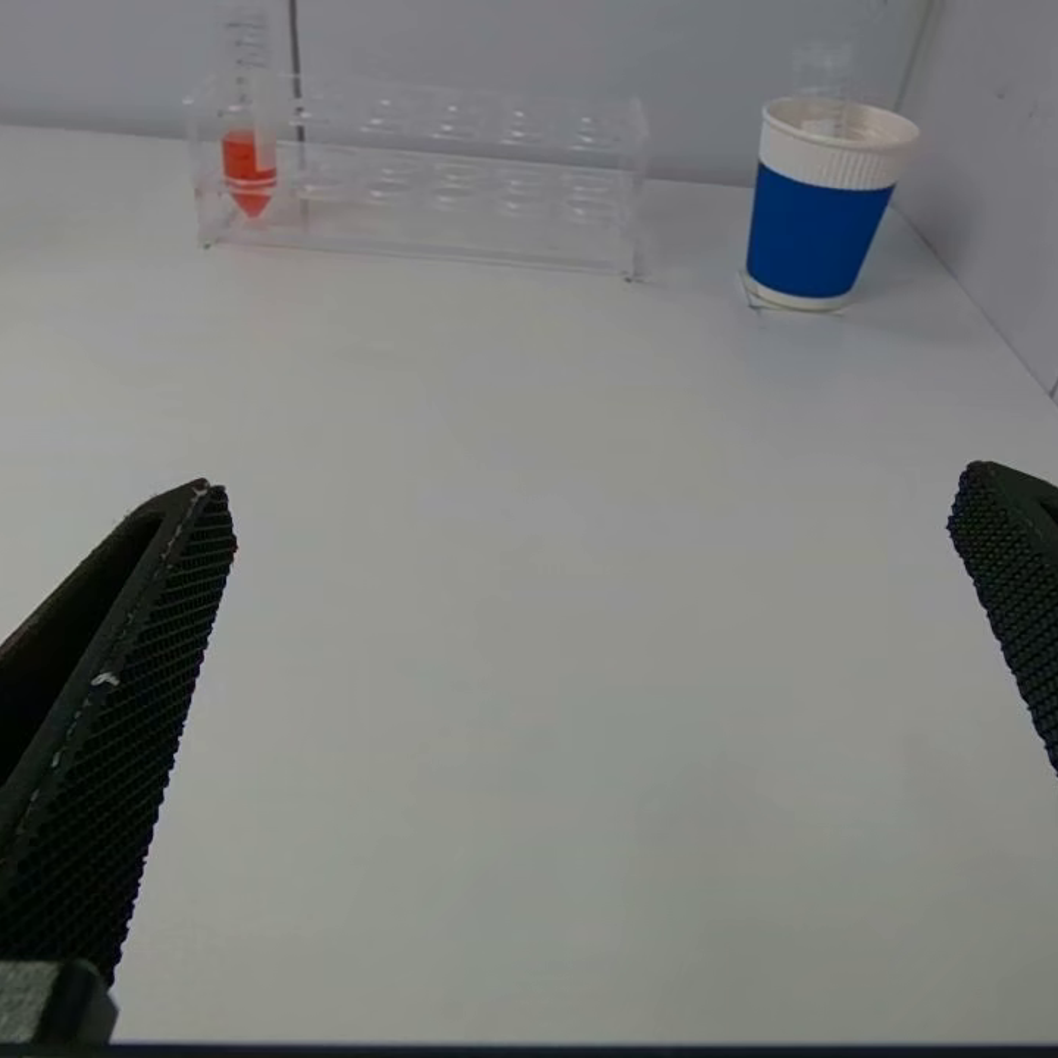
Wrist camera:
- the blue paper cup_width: 6.2 centimeters.
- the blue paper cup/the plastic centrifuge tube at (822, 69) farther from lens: The plastic centrifuge tube.
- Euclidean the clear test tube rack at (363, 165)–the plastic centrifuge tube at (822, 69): 31.0 centimeters.
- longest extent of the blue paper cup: 10.7 centimeters.
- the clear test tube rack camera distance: 59.8 centimeters.
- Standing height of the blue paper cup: 9.0 centimeters.
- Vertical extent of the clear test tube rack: 5.9 centimeters.
